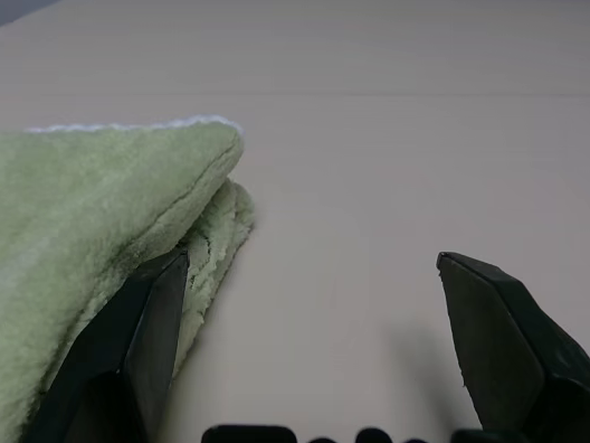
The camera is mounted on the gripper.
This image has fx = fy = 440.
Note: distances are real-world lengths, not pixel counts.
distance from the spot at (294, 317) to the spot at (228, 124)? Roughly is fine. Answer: Approximately 8 centimeters.
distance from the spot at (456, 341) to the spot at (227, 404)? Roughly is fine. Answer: Approximately 7 centimeters.
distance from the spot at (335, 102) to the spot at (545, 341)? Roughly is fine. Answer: Approximately 31 centimeters.
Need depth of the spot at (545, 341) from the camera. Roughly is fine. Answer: Close to 8 centimeters.
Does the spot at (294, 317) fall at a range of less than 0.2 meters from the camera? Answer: yep
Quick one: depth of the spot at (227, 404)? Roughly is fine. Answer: Somewhere near 13 centimeters.
